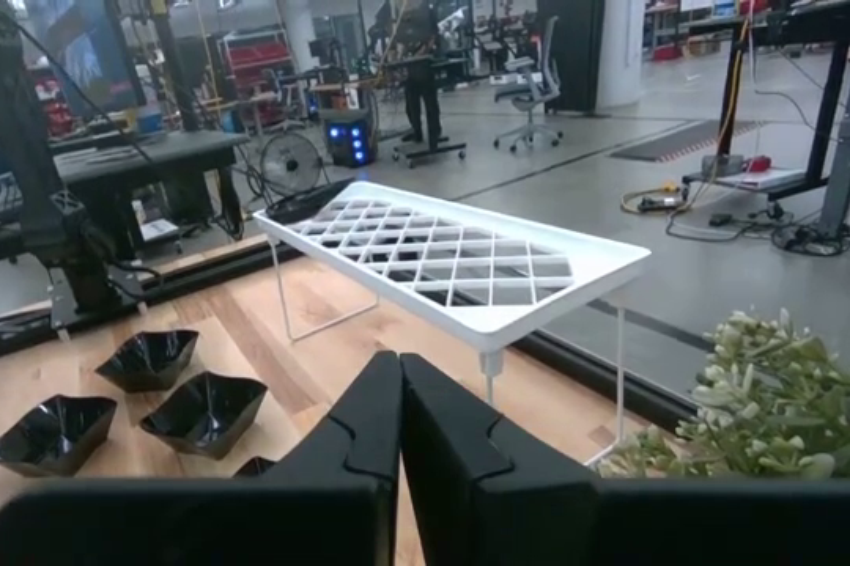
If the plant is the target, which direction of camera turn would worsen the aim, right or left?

left

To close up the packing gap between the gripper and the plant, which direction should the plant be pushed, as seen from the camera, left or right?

left

